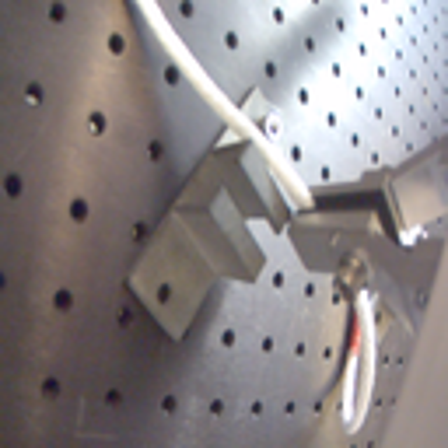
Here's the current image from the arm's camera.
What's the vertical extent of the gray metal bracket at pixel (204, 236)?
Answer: 2.9 centimeters.
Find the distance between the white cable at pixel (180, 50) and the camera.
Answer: 13.5 centimeters.
